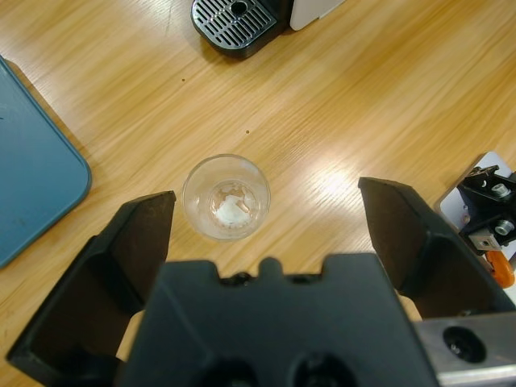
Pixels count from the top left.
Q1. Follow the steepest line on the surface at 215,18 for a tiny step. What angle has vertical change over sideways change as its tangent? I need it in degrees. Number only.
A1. 1

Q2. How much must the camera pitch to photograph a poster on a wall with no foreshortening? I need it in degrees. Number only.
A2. 81

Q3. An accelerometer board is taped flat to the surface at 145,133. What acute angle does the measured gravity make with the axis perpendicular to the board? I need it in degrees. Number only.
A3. 0

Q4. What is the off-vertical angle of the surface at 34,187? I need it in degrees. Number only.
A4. 89

